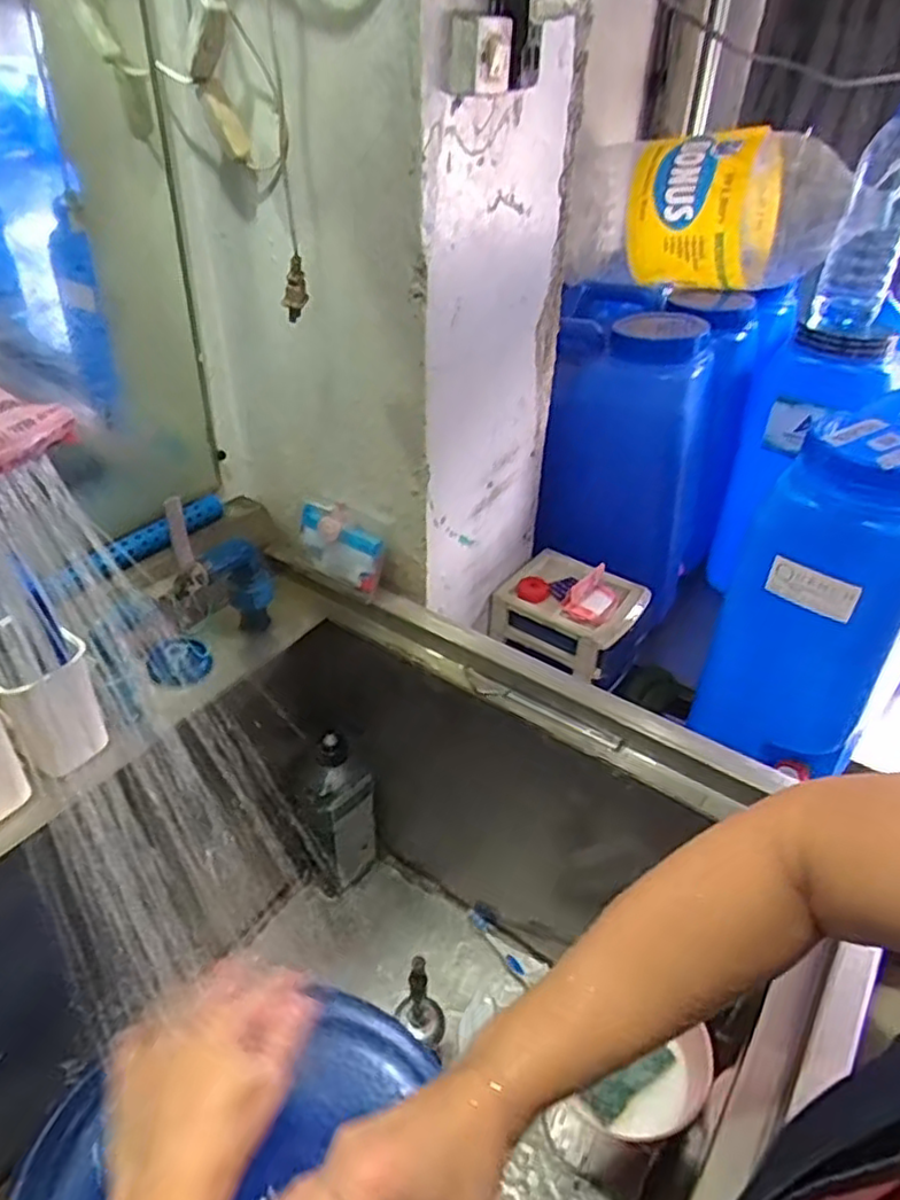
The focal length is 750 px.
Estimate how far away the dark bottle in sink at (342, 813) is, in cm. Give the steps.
Edge pixels: (335, 731), (342, 892)
Physical size ≈ 19.3 cm
Size in pixels = √((342 − 335)² + (892 − 731)²) = 161 px
Depth = focal length × physical size / size in pixels = 750 × 19.3 / 161 = 89.9 cm
